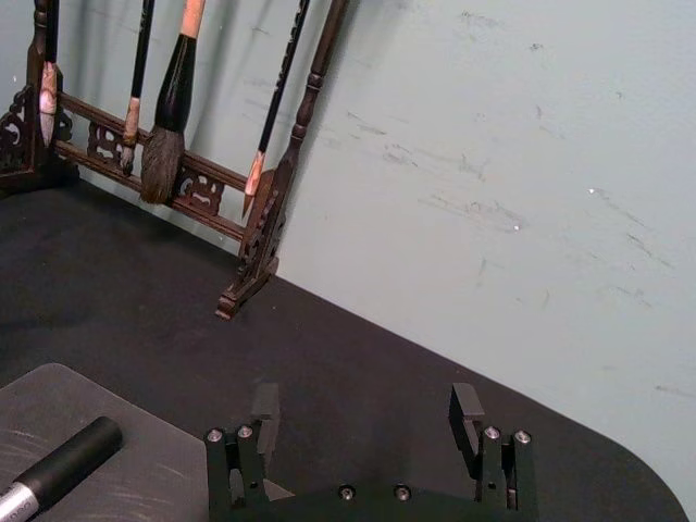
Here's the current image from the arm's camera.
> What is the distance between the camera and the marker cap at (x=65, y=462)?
20.6 centimeters
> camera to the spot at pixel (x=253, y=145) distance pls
41.3 centimeters
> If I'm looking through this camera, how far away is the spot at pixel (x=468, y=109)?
34.5 centimeters
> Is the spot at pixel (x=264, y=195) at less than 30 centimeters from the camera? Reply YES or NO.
NO
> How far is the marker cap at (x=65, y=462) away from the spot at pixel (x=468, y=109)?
35.1 centimeters
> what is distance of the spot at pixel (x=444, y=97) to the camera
34.7 centimeters
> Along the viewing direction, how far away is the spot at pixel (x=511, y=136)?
34.3 centimeters
